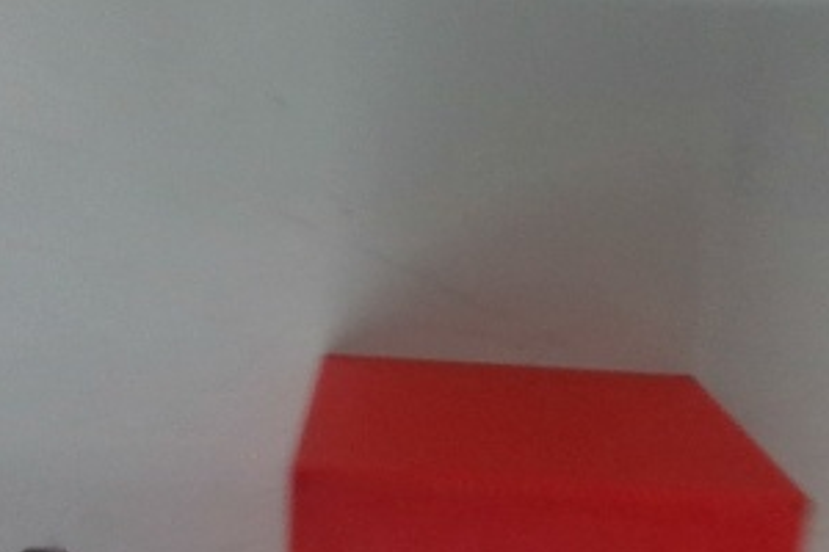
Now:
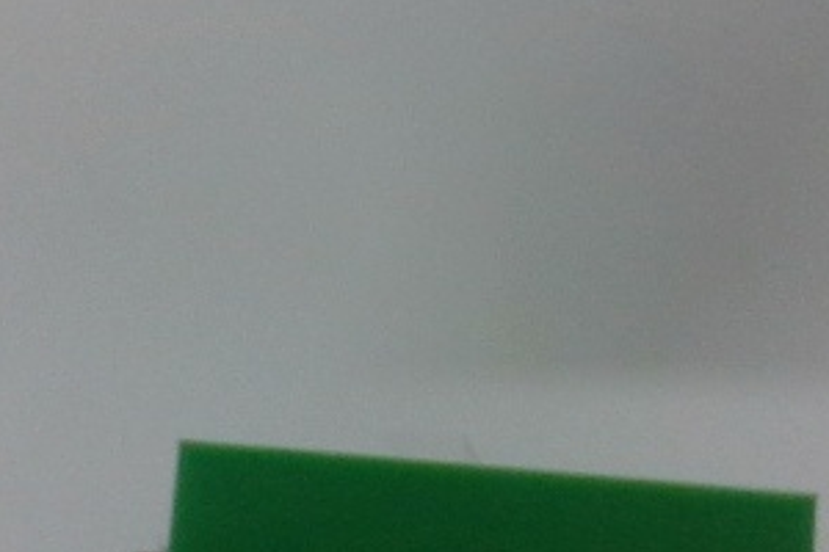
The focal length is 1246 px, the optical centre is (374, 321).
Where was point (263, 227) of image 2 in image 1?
out of view
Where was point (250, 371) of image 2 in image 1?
out of view
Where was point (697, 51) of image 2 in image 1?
out of view
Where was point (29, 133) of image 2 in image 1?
out of view
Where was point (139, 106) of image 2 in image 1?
out of view
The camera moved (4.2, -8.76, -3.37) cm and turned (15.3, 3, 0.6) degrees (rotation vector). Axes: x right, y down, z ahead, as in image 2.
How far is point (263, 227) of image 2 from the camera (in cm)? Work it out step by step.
Match in image 1: out of view, so can't triangulate
Depth by eye: about 20.7 cm
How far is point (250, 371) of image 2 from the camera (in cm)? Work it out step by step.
Match in image 1: out of view, so can't triangulate
Depth by eye: about 20.5 cm
